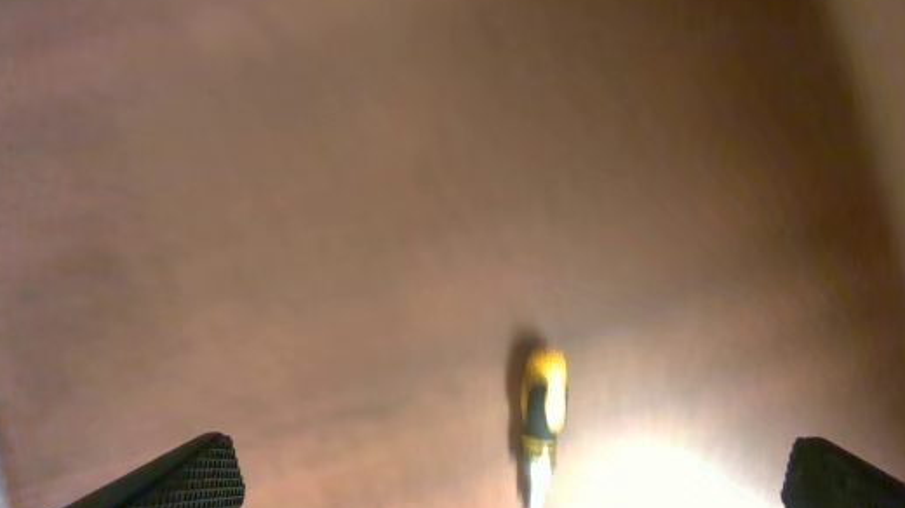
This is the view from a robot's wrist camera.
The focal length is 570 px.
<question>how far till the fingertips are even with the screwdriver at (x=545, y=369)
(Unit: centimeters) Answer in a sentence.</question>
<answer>Projected onto the approach axis, the distance from the fingertips to the screwdriver at (x=545, y=369) comes to 23.9 cm.</answer>
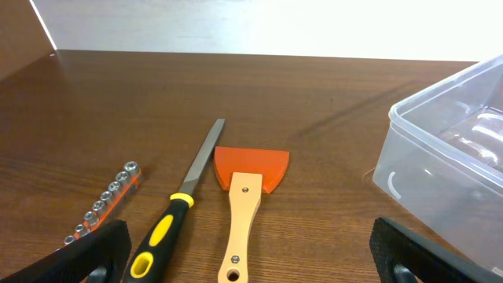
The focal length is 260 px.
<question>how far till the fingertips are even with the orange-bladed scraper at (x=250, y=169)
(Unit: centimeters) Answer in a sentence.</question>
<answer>Projected onto the approach axis, the distance from the fingertips to the orange-bladed scraper at (x=250, y=169) comes to 19.3 cm.</answer>
